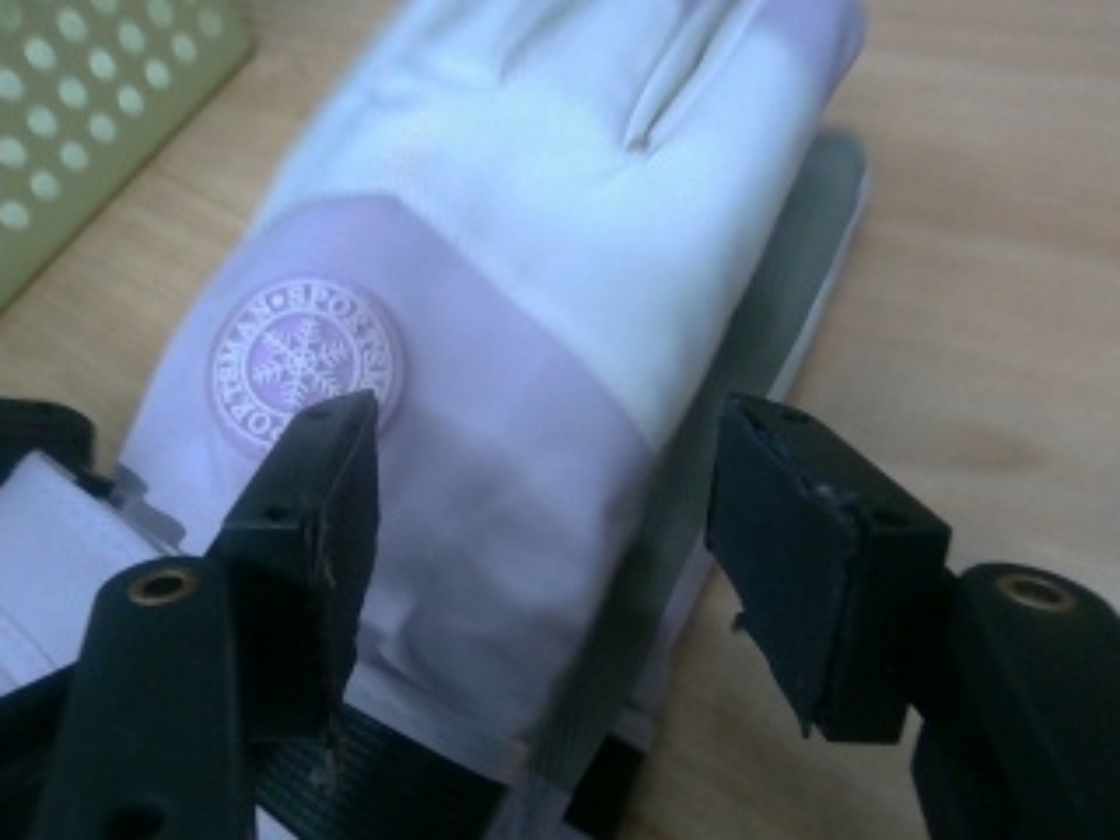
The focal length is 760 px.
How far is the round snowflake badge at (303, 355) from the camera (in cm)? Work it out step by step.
Physical size ≈ 2.5 cm
Opposite edges: (212, 387), (387, 327)
Apparent size = √((387 − 212)² + (387 − 327)²) = 185 px
Distance = focal length × physical size / apparent size = 760 × 2.5 / 185 = 10.3 cm
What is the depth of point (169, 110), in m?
0.294
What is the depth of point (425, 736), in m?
0.084
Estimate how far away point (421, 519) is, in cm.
9.5
